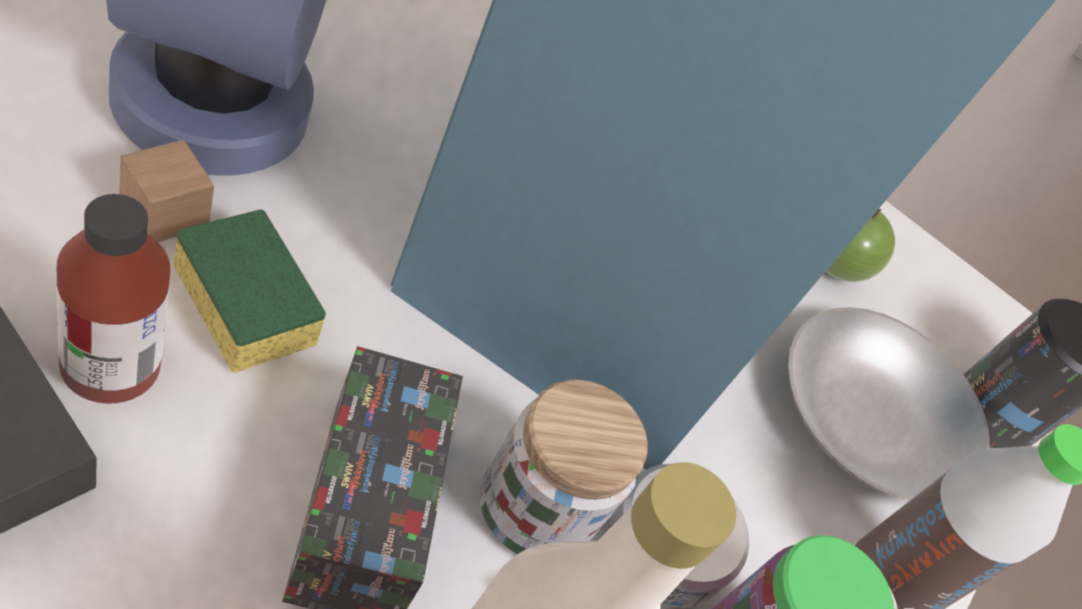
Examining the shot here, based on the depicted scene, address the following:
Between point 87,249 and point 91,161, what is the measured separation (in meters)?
0.204

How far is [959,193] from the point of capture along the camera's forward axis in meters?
2.362

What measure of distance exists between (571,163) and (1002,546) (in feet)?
1.065

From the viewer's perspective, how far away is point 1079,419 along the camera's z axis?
6.728 ft

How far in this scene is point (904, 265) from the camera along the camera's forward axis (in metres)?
0.941

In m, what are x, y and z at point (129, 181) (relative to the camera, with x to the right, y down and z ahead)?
(-0.261, -0.078, 0.688)

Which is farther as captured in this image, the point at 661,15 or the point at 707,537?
the point at 661,15

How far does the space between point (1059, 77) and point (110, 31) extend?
2642 mm

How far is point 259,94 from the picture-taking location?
2.464ft

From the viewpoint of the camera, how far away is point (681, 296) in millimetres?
615

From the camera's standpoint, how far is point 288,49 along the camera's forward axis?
67.3cm

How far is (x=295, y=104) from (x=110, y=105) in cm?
12.6

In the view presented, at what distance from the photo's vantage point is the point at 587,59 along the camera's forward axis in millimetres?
550

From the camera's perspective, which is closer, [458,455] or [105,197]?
[105,197]

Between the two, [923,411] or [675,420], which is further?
[923,411]

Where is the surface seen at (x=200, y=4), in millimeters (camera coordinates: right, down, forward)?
(-207, -182, 660)

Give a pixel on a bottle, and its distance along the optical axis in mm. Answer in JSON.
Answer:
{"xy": [975, 520], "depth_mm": 613}

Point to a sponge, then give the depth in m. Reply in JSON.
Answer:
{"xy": [248, 289], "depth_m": 0.664}

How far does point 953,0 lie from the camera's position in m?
0.444
